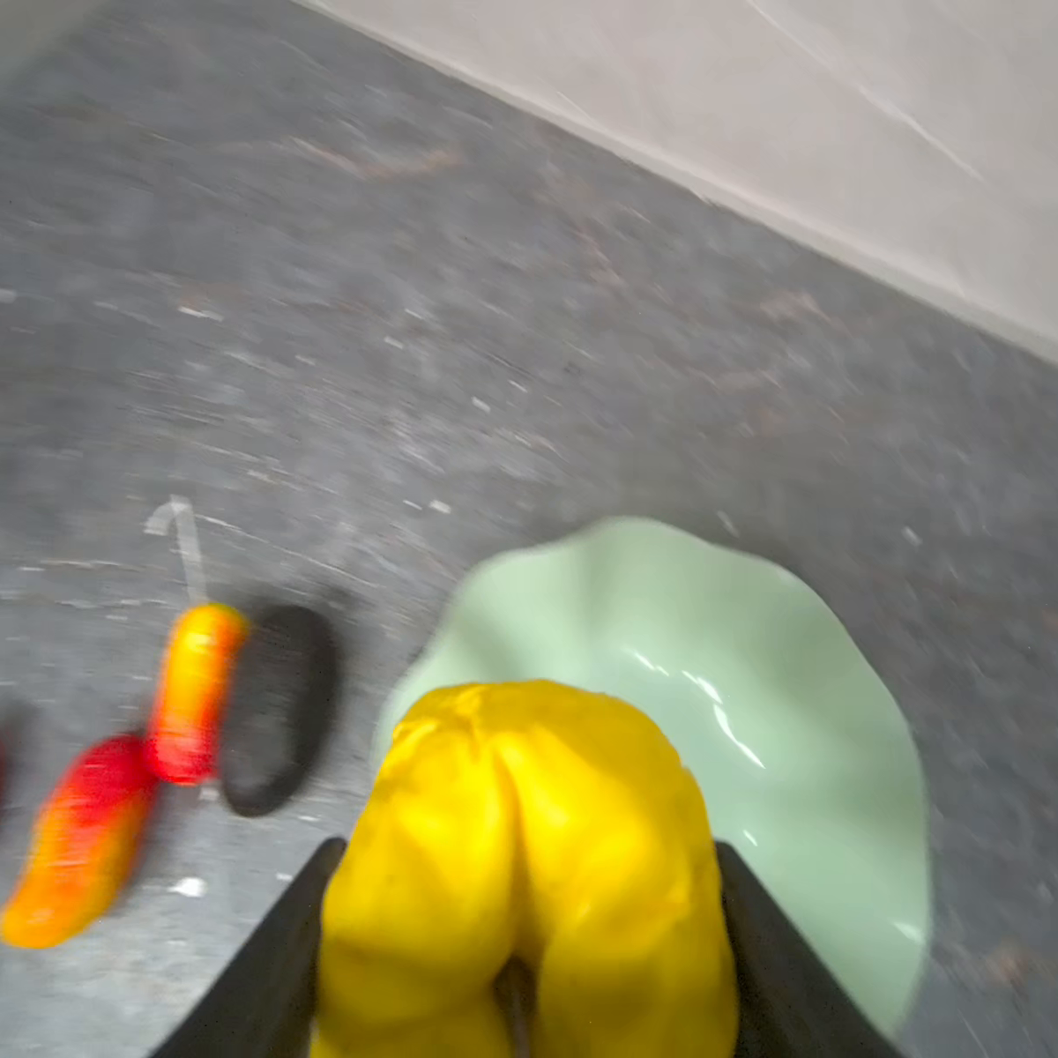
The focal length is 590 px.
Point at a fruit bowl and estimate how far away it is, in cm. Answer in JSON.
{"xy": [659, 619], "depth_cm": 30.0}
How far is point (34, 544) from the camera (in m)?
0.337
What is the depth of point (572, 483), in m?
0.357
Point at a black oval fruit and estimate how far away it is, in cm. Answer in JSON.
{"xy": [277, 714], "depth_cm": 27.2}
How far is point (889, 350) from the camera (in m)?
0.396
